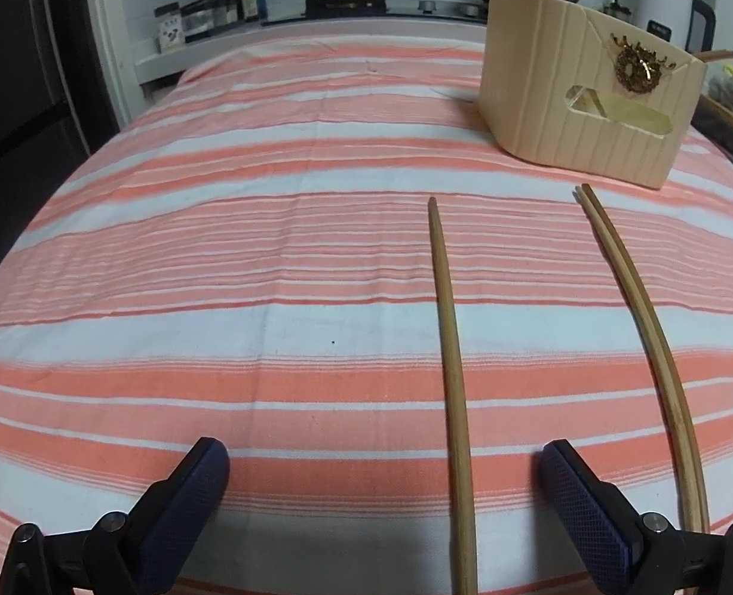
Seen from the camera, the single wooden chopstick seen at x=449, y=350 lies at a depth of 12.9 cm.
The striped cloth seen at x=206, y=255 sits 17.1 cm from the camera.
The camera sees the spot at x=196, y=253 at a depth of 17.3 cm.
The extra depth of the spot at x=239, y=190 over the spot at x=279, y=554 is 12.6 cm.
